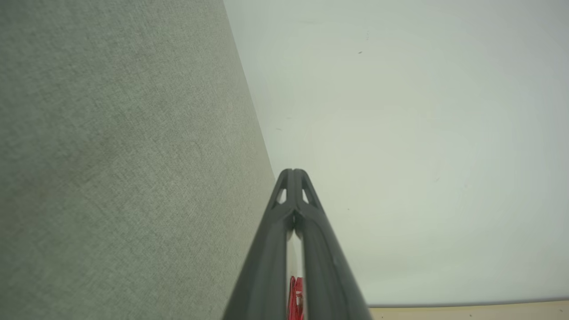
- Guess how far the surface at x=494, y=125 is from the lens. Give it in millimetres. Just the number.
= 524
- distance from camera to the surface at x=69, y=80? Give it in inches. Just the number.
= 4.4
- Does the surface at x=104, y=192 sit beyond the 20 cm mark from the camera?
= no
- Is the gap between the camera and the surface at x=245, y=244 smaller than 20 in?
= yes
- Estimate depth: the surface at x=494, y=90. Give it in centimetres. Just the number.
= 47.8
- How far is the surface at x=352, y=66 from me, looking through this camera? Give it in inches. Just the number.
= 20.9
